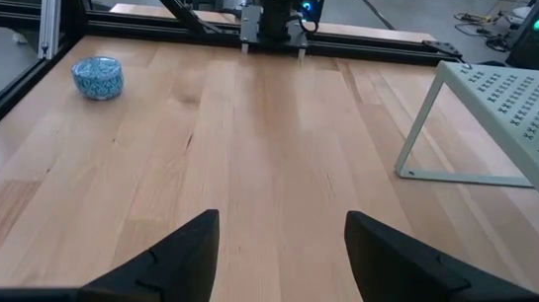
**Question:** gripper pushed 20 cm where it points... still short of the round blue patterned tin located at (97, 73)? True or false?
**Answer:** true

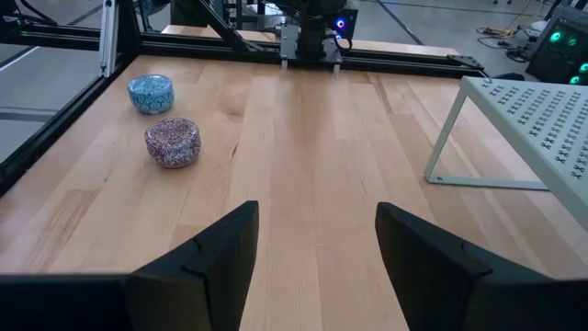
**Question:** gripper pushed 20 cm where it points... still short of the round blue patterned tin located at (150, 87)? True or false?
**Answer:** true

